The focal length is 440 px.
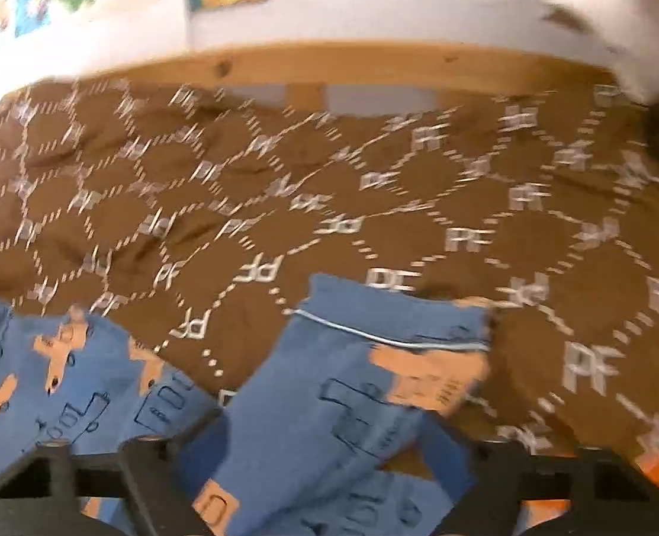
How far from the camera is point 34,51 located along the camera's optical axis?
26.45 inches

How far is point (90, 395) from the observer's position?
0.301 metres

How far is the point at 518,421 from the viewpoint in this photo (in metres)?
0.222

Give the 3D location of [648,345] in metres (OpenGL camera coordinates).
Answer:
(0.177, -0.038, -0.197)

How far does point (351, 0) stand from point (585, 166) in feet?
1.254

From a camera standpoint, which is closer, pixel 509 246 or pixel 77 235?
pixel 509 246

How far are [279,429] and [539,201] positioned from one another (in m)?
0.258

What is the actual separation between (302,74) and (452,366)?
1.389 ft

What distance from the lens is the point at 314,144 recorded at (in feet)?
1.640

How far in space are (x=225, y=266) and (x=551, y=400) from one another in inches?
10.34

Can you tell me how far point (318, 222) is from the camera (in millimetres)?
371

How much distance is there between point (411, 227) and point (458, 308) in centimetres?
9.5

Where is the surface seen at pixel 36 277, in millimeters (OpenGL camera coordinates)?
(-313, -2, -400)

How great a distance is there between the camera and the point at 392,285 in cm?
30.8

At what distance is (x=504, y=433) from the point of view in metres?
0.228

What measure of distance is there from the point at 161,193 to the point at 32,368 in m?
0.230

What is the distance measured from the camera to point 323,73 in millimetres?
517

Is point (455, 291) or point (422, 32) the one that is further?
point (422, 32)

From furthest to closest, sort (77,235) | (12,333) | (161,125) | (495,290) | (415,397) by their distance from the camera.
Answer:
1. (161,125)
2. (77,235)
3. (12,333)
4. (495,290)
5. (415,397)

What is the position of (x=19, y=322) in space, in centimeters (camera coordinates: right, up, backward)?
(-28.9, -4.3, -33.7)

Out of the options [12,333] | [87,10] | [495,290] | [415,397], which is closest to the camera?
[415,397]

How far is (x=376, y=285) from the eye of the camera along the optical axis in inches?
12.22
